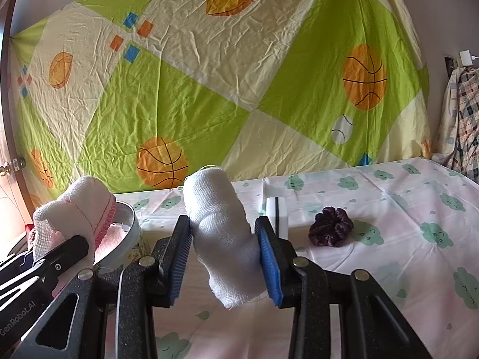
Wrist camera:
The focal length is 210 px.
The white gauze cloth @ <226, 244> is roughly 1.3 inches across.
